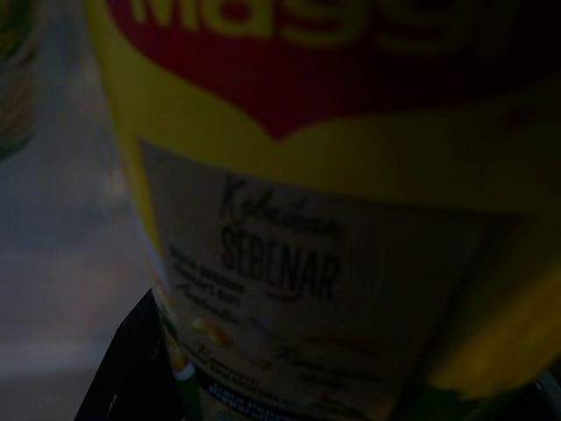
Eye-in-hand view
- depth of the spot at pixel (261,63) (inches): 2.0
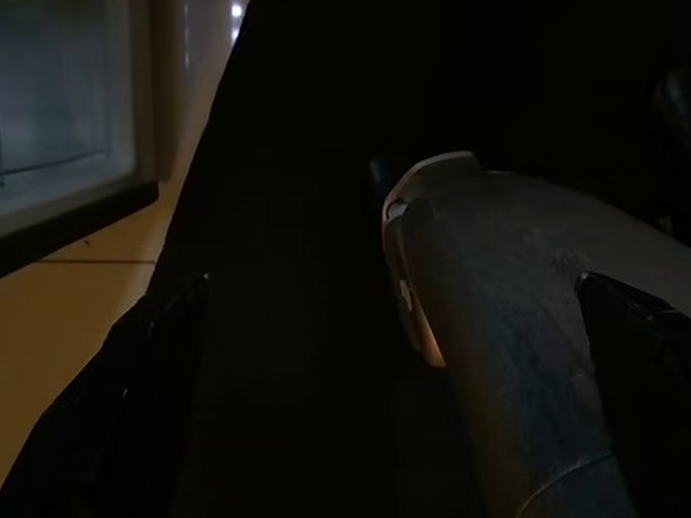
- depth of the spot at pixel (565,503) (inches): 4.1
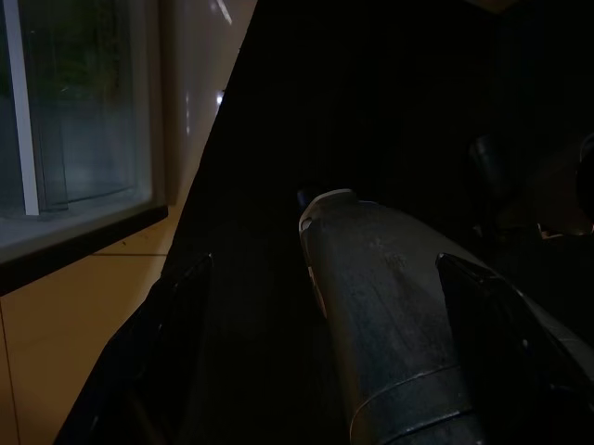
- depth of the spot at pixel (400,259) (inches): 5.5
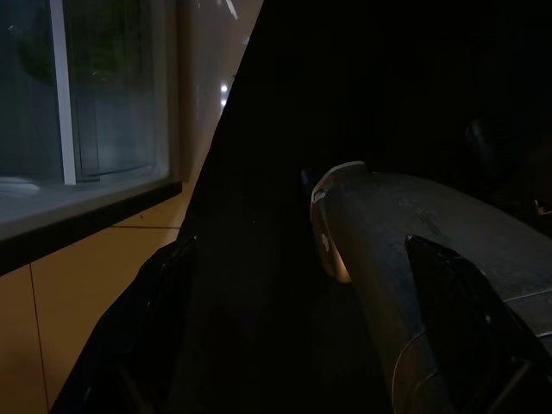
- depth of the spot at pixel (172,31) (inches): 21.0
